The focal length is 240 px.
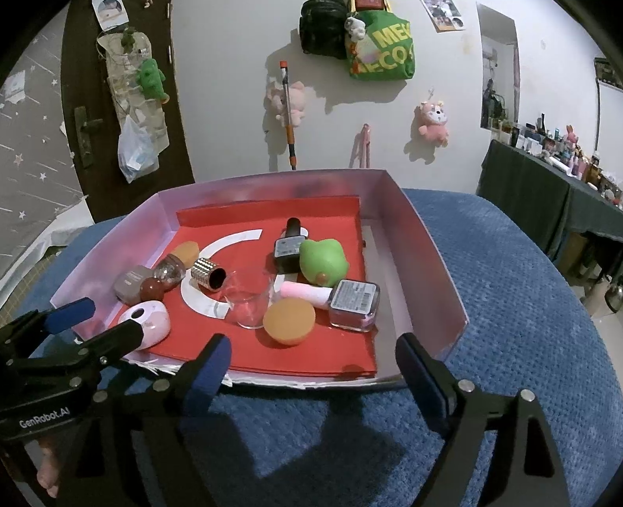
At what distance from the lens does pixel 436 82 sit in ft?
3.00

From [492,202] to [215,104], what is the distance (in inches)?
65.73

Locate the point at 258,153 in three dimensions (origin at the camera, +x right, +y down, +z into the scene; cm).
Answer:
(-30.6, -58.1, 129.1)

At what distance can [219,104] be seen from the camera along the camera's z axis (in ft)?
3.65

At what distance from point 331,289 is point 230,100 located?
4.461 feet

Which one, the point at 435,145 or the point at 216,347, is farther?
the point at 435,145

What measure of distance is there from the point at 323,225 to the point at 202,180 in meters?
1.41

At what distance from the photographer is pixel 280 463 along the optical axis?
0.10 m

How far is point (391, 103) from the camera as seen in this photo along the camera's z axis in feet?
3.42

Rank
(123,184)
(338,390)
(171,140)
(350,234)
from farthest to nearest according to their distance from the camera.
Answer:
(171,140), (123,184), (350,234), (338,390)

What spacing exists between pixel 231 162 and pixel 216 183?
1.21 meters

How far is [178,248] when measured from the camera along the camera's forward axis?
0.837ft

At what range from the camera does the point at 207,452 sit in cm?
9.9

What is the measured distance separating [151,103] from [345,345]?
4.371ft

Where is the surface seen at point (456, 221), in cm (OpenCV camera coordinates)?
(20.5, -4.8, 29.7)

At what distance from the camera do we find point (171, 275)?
214 millimetres

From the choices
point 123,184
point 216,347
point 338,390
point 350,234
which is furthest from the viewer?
point 123,184

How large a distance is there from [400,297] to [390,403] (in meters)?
0.09

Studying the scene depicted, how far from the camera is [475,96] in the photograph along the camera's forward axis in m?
0.90

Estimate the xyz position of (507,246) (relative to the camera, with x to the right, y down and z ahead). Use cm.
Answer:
(26.0, -1.5, 24.4)

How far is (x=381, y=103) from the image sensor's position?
1048mm

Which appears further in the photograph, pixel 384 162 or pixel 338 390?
pixel 384 162

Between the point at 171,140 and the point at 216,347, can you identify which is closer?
the point at 216,347
